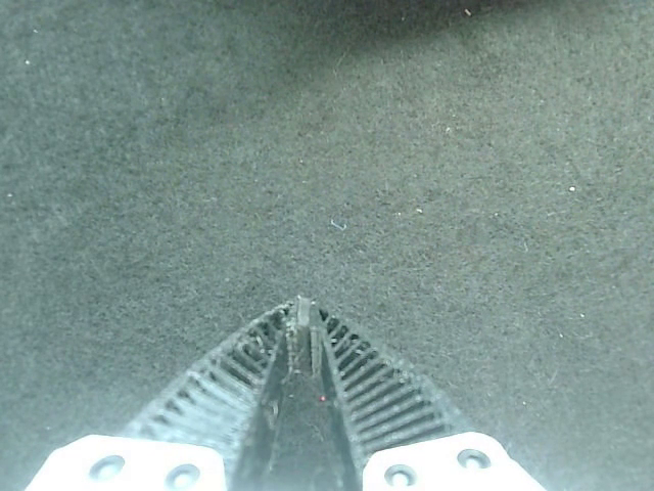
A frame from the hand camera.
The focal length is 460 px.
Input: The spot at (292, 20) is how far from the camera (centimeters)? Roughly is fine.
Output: About 15 centimeters.
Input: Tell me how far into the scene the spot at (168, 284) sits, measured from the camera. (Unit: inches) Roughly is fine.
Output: About 6 inches.
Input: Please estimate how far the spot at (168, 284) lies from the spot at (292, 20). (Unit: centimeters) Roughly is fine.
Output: About 10 centimeters.
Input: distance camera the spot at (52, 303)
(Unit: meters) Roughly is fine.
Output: About 0.15 meters.
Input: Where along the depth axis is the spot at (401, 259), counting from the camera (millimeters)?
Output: About 146 millimeters.
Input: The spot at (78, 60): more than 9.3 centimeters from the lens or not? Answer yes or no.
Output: Yes.
